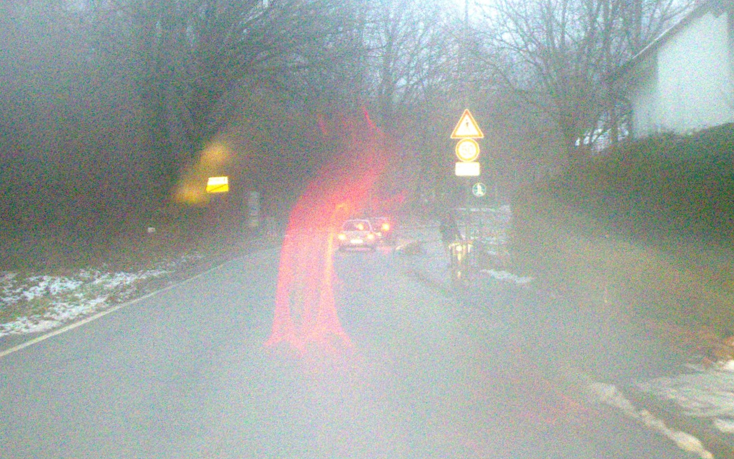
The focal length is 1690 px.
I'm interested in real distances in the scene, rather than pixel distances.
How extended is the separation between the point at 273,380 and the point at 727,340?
4.67 meters

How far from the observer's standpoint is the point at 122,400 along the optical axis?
14114mm

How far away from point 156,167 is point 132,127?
18630mm

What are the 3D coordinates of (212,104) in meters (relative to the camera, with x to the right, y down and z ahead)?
(-5.93, -4.77, 65.17)

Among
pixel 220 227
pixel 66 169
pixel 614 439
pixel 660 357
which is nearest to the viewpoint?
pixel 614 439

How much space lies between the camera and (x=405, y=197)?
43.2 metres

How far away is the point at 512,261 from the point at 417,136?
401cm

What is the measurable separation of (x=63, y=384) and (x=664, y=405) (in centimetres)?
586

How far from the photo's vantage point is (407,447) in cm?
1129

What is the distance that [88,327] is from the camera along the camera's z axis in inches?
940

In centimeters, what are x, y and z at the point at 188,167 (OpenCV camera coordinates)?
(-689, -239, 6542)

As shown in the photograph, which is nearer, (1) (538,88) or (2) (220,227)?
(1) (538,88)

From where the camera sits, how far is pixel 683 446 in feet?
37.2

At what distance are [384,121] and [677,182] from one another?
24.6 meters

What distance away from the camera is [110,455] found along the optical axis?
10.8 metres

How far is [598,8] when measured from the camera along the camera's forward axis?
47.4m

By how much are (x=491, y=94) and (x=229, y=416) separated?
30543 millimetres

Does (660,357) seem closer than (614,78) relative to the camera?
Yes

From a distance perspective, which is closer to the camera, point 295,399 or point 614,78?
point 295,399

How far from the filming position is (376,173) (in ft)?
142

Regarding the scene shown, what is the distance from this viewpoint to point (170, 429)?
12439 mm

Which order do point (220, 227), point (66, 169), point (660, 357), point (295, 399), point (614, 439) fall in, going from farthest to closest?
point (220, 227) > point (66, 169) > point (660, 357) > point (295, 399) > point (614, 439)

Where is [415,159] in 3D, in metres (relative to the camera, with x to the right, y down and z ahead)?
(1.24, -1.78, 43.11)
